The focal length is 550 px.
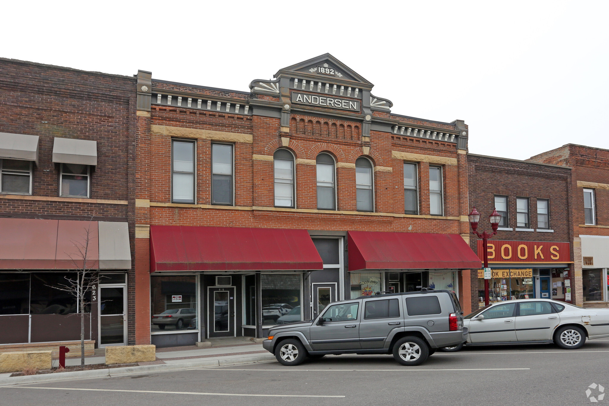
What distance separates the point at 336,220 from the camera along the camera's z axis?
2041cm

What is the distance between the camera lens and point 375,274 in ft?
69.6

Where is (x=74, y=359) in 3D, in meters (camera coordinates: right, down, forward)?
(-6.44, 4.37, 15.44)

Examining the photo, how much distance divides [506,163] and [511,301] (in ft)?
37.4

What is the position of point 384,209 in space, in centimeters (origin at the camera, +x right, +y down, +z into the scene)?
(311, 24, 2130)

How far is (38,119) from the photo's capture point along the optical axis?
54.5 ft

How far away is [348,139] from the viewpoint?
2098cm

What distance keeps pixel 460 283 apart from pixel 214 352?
1137 cm

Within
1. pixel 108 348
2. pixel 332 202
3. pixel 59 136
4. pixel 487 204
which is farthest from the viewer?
pixel 487 204

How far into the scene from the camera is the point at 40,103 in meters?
16.7

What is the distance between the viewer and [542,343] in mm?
15602

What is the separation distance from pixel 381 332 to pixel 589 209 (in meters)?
19.1

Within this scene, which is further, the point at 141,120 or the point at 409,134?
the point at 409,134

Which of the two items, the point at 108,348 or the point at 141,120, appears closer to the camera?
the point at 108,348

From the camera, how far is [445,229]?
2261 cm

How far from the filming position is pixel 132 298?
1702 cm

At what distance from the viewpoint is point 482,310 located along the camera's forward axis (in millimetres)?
15391

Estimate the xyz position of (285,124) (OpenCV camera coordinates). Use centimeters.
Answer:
(-68, -284, 1988)

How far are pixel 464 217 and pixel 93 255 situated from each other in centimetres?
1463

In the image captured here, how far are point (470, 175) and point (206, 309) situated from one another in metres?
12.6

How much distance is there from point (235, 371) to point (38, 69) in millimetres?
10892

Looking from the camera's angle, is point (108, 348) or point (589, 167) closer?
point (108, 348)

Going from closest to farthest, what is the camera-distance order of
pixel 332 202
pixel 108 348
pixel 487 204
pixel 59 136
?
1. pixel 108 348
2. pixel 59 136
3. pixel 332 202
4. pixel 487 204
